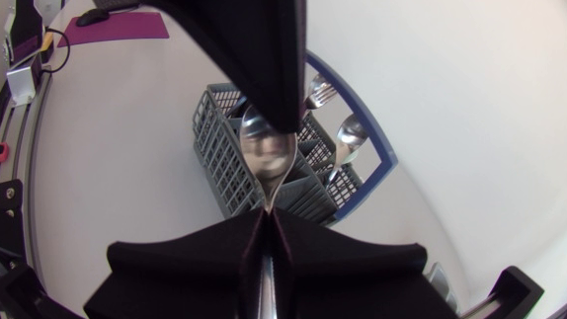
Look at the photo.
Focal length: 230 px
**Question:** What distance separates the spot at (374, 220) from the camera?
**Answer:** From the lens, the spot at (374, 220) is about 44.6 cm away.

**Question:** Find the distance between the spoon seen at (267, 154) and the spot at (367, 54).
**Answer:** A straight line from the spoon seen at (267, 154) to the spot at (367, 54) would be 75.5 cm long.

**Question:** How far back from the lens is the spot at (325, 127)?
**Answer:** In camera coordinates, the spot at (325, 127) has a depth of 57.8 cm.

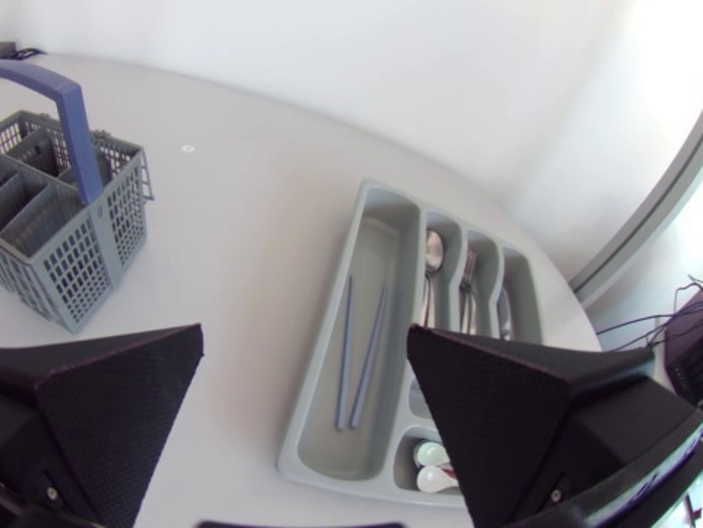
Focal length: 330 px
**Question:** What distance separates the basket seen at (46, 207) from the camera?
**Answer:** From the lens, the basket seen at (46, 207) is about 18.6 cm away.

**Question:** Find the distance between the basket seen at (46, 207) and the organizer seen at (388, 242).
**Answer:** A straight line from the basket seen at (46, 207) to the organizer seen at (388, 242) would be 40.1 cm long.

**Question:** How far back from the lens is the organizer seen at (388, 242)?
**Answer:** In camera coordinates, the organizer seen at (388, 242) has a depth of 45.0 cm.

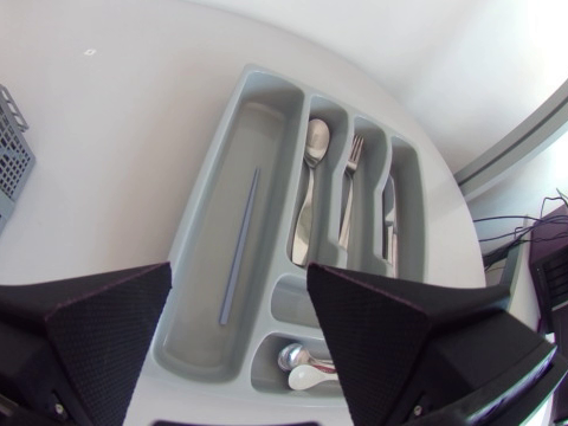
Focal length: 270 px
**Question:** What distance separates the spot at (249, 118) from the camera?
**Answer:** From the lens, the spot at (249, 118) is about 33.9 cm away.

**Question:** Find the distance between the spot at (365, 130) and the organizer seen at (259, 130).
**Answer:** A straight line from the spot at (365, 130) to the organizer seen at (259, 130) would be 15.1 cm long.

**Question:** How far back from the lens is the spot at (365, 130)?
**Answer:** In camera coordinates, the spot at (365, 130) has a depth of 36.2 cm.

